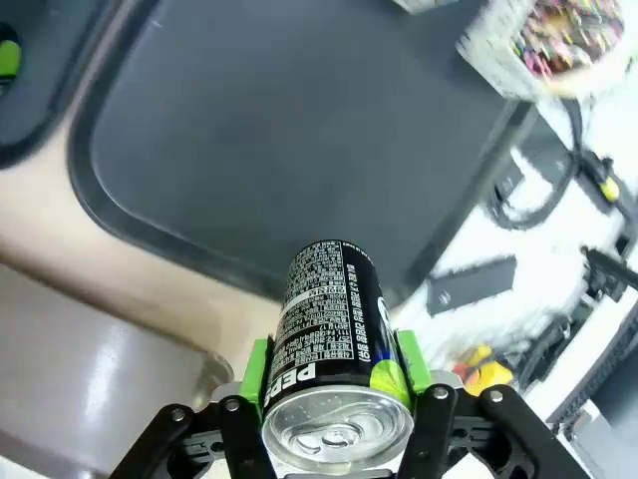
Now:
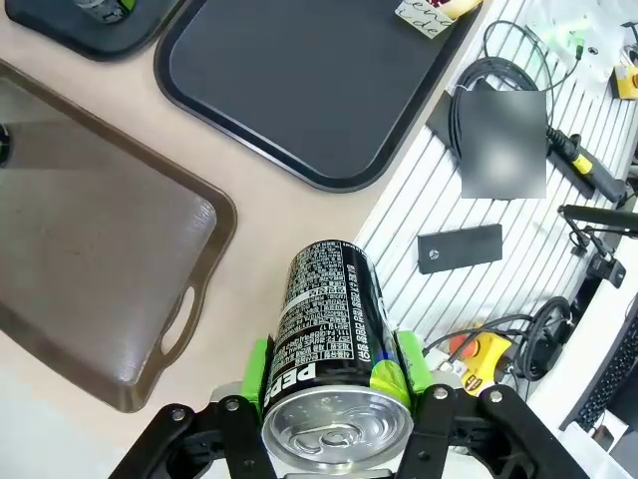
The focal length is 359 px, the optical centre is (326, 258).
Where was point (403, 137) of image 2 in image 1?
[443, 241]
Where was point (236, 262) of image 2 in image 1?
hidden
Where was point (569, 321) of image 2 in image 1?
[567, 336]
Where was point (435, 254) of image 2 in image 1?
[445, 296]
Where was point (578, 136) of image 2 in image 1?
[611, 160]
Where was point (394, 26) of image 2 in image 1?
[450, 75]
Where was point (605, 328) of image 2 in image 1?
[599, 338]
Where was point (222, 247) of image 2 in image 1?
hidden
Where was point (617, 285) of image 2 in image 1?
[616, 300]
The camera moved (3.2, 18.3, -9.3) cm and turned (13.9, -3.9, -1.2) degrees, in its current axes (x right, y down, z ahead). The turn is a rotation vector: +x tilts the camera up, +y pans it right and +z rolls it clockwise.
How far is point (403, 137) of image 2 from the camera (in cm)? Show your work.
Same point in image 1: (443, 241)
Lens distortion: too large to triangulate
Depth by eye ≈ 36.1 cm
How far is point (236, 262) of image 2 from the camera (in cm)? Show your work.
Same point in image 1: hidden, so can't triangulate
Depth by eye ≈ 36.4 cm
